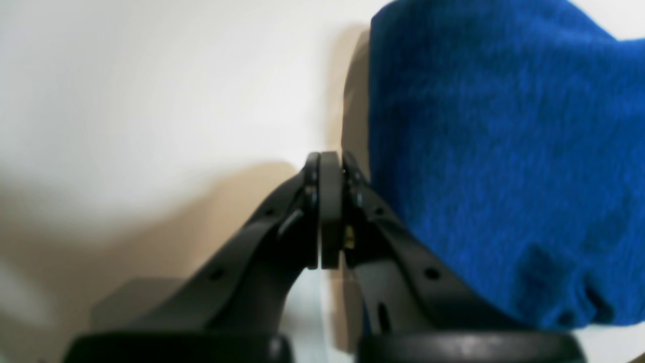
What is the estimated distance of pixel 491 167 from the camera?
4.62 inches

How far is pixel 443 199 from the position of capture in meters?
0.113

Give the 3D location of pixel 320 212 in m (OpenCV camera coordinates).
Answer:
(-0.002, 0.010, 0.097)

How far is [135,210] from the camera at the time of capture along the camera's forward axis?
120mm

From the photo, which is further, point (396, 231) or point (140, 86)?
point (140, 86)

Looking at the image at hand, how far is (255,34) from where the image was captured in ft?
0.436

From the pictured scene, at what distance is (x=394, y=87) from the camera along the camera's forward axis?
0.118 meters

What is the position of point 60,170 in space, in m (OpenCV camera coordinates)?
(-0.118, -0.006, 0.119)

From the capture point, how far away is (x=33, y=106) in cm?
11.9

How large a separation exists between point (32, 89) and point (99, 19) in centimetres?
4.3

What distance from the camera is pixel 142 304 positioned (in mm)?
119

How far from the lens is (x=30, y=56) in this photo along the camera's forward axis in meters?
0.121

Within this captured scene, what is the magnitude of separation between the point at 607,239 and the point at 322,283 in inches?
5.51

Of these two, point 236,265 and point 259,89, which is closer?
point 236,265

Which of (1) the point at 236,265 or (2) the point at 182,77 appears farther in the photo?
(2) the point at 182,77

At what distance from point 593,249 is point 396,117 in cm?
11.7

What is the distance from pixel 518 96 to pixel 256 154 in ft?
0.391

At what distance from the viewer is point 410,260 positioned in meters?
0.067

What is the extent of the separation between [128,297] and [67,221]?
0.140ft

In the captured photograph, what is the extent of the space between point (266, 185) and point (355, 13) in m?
0.099

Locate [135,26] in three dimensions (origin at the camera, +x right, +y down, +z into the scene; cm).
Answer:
(-8.9, -7.3, 12.6)
